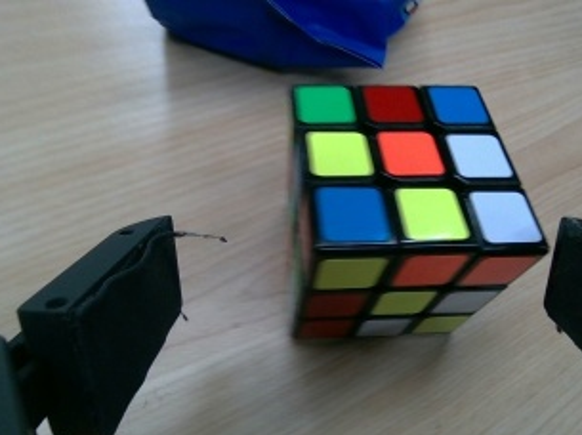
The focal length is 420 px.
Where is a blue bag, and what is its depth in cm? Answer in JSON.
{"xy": [283, 33], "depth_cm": 18.6}
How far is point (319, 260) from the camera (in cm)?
9.0
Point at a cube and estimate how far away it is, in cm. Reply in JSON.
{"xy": [416, 233], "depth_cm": 9.2}
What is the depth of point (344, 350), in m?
0.134
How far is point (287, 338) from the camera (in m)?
0.134
